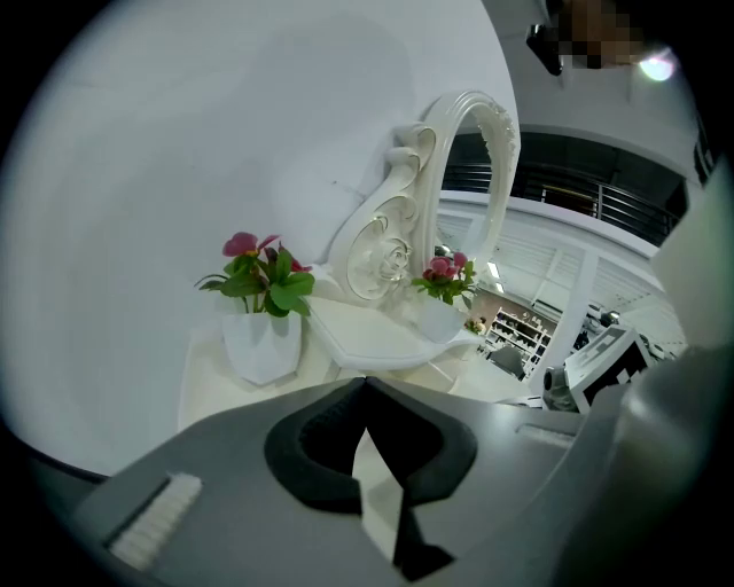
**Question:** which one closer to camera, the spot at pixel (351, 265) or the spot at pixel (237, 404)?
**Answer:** The spot at pixel (237, 404).

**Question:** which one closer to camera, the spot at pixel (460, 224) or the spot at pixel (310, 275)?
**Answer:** The spot at pixel (310, 275).

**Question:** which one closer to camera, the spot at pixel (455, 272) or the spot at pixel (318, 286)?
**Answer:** The spot at pixel (318, 286).

